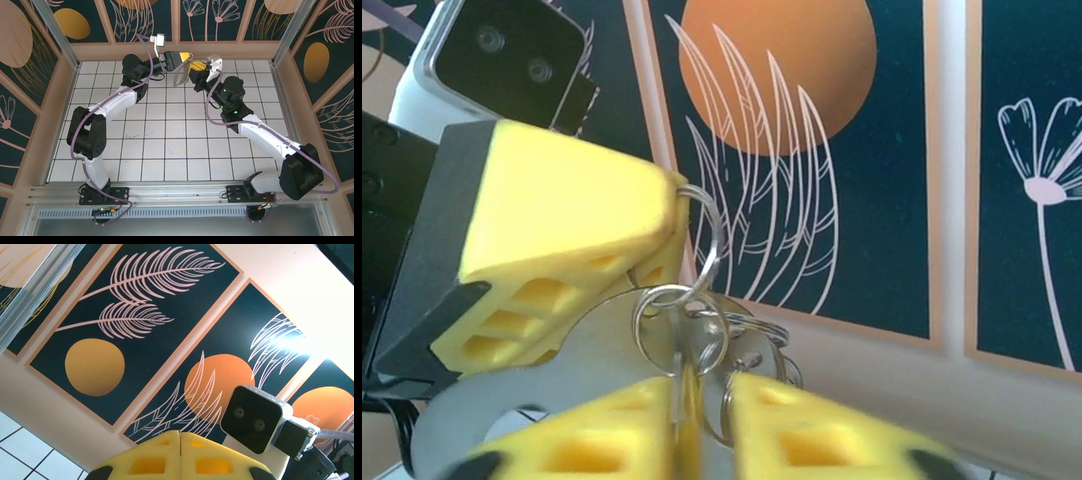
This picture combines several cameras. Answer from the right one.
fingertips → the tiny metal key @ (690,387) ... 0.3 inches
